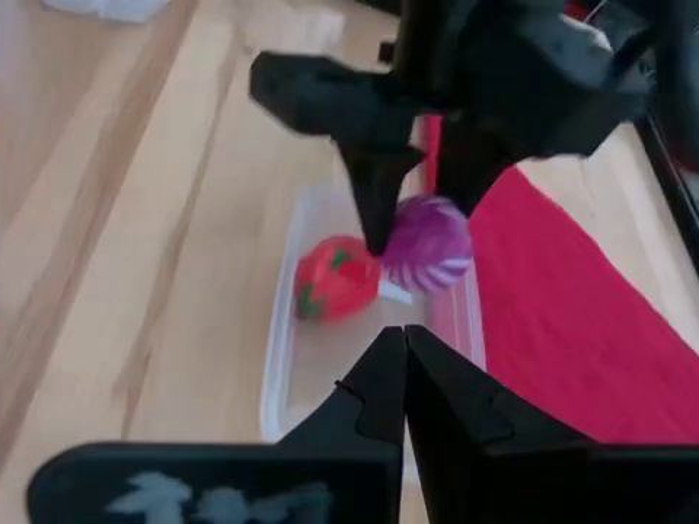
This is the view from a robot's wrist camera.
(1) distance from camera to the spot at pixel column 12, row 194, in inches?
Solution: about 11.1 in
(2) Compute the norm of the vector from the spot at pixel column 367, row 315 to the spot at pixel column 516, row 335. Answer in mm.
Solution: about 118 mm
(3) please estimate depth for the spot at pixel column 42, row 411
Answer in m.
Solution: about 0.229 m
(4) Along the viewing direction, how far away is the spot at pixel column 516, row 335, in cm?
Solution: about 35.0 cm
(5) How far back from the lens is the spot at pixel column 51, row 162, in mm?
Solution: about 301 mm
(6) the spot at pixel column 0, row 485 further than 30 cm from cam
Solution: no
